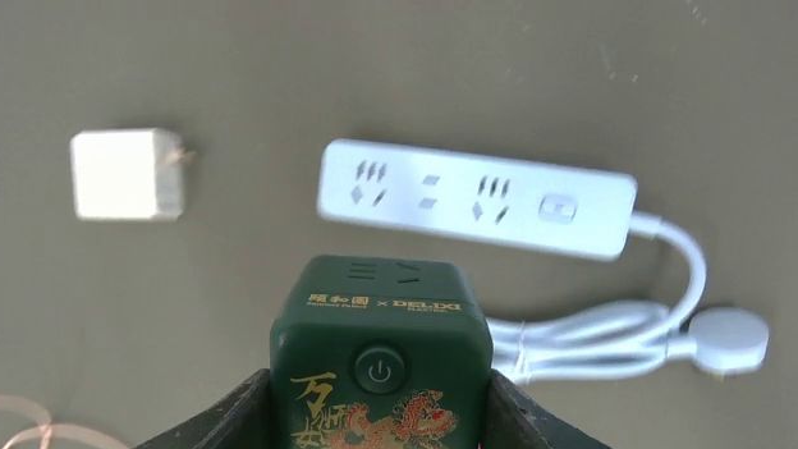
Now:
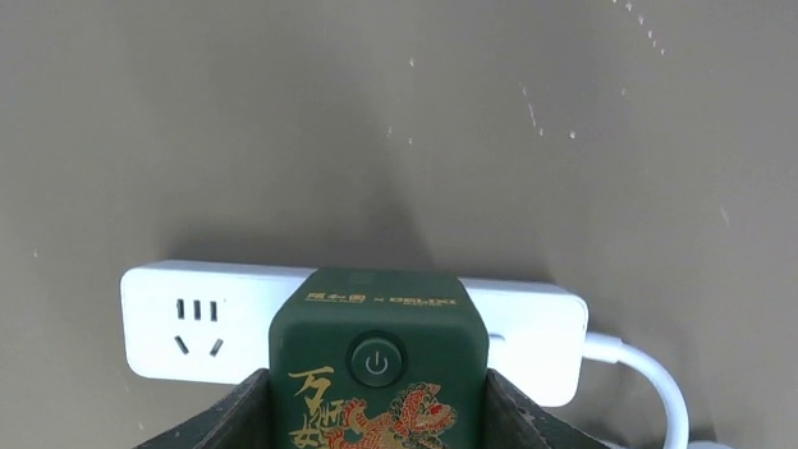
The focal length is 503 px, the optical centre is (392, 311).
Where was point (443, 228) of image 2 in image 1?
[538, 138]
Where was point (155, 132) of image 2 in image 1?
[355, 64]
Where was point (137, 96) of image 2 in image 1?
[348, 41]
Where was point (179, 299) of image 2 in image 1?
[363, 162]
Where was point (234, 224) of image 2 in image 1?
[397, 127]
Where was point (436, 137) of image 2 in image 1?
[540, 76]
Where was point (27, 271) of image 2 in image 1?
[257, 152]
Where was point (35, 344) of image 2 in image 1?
[251, 202]
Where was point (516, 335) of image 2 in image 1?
[583, 202]
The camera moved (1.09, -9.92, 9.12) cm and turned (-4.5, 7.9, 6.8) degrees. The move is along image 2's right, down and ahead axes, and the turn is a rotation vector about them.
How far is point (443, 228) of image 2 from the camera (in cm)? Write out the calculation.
Match in image 1: (538, 138)
Lens distortion: small
With the camera's turn undone = (538, 138) rotated by (4.5, -7.9, -6.8) degrees = (445, 86)
Parallax in y = 86 - 228 = -142 px
Pixels from centre = 86 - 311 = -225 px
Depth = (focal length × move down - pixels from centre × move ahead) / parallax = (503 × (-9.92) - (-225) × 9.12) / (-142) = (-4989.76 - (-2052)) / (-142) = -2937.76 / (-142) = 20.7 cm
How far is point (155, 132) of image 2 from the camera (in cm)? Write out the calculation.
Match in image 1: (355, 64)
Lens distortion: small
With the camera's turn undone = (355, 64) rotated by (4.5, -7.9, -6.8) degrees = (247, 17)
Parallax in y = 17 - 132 = -115 px
Pixels from centre = 17 - 311 = -294 px
Depth = (focal length × move down - pixels from centre × move ahead) / parallax = (503 × (-9.92) - (-294) × 9.12) / (-115) = (-4989.76 - (-2681.28)) / (-115) = -2308.48 / (-115) = 20.1 cm
